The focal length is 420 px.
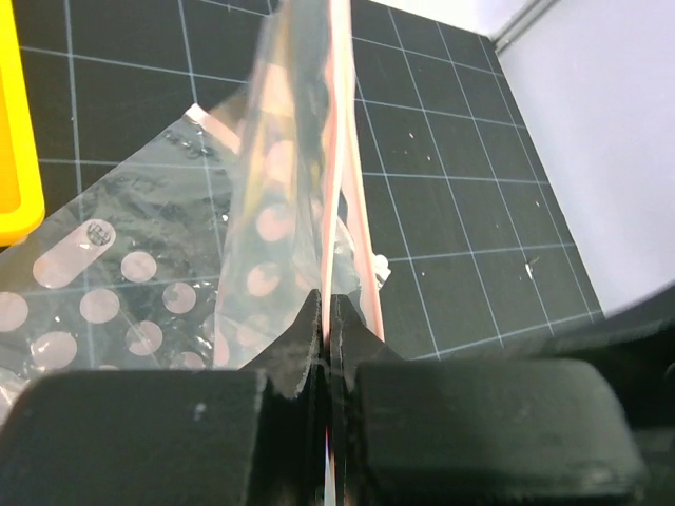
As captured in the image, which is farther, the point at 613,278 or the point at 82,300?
the point at 613,278

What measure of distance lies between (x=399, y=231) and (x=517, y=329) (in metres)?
0.20

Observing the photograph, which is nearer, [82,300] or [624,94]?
[82,300]

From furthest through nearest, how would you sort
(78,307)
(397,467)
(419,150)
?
1. (419,150)
2. (78,307)
3. (397,467)

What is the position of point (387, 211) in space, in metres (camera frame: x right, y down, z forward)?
(0.057, -0.051, 0.480)

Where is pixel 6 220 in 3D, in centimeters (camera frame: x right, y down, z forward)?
(-19.8, -2.1, 24.4)

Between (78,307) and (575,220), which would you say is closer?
(78,307)

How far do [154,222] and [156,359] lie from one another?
11.3 cm

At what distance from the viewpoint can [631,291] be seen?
64.0 cm

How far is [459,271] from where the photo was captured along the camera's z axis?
1.648 feet

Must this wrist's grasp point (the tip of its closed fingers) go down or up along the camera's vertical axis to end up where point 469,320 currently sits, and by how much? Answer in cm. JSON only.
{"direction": "down", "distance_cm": 5.8}

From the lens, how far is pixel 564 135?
2.337 ft

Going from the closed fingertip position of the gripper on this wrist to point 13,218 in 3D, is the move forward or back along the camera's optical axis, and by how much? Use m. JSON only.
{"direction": "forward", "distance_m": 0.097}

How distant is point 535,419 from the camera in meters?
0.03

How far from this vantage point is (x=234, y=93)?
434 mm

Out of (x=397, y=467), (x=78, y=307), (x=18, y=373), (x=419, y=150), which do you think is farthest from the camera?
(x=419, y=150)

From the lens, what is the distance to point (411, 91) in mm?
586

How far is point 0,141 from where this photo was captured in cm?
30.7

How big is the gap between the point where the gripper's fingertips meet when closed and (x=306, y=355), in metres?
0.06

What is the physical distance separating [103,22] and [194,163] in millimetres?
163

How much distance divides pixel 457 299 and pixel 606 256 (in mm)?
352

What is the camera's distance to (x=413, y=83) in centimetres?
59.4

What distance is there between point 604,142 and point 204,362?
683 mm

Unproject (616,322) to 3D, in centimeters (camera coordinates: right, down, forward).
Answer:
(11.6, 2.8, 17.0)

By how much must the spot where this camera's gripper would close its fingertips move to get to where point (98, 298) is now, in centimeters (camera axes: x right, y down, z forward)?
(-17.6, 1.4, 15.7)

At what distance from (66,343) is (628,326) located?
331 mm

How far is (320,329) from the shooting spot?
115mm
